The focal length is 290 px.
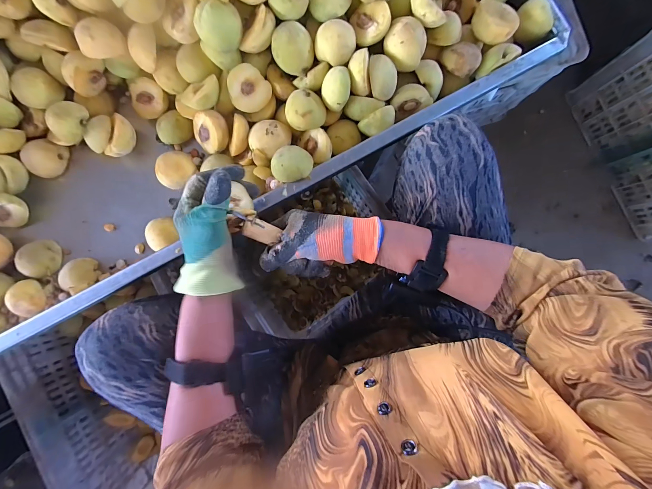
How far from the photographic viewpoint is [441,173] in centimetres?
34.4

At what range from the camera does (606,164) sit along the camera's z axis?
0.89 meters

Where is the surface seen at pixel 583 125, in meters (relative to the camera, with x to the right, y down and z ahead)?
(0.819, -0.379, 0.908)

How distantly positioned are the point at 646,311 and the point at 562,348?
2.81 inches

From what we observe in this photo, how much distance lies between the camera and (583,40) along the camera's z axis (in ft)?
2.10

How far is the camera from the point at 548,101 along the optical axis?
88.9cm

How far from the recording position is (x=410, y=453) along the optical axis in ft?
0.72

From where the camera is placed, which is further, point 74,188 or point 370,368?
point 74,188

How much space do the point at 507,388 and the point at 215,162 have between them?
0.46 m

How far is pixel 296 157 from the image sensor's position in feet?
1.34

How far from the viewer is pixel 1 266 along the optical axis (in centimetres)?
43.1

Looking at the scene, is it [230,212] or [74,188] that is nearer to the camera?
[230,212]

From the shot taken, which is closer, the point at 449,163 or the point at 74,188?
the point at 449,163

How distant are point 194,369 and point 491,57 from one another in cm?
58.6

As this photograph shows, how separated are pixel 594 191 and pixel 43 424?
1.51 metres

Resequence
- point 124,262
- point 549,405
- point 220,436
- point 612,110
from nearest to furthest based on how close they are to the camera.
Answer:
point 549,405 → point 220,436 → point 124,262 → point 612,110

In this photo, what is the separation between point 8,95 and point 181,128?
24.6 cm

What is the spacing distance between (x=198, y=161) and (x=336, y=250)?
0.30 meters

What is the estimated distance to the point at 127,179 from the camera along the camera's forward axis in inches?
18.68

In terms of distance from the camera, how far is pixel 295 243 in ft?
1.03

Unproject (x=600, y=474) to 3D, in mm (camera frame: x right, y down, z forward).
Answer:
(156, 131, 162)

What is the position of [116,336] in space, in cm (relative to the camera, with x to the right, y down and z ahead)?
(-23.9, 10.5, 32.7)

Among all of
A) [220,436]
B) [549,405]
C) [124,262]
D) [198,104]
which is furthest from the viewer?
[124,262]
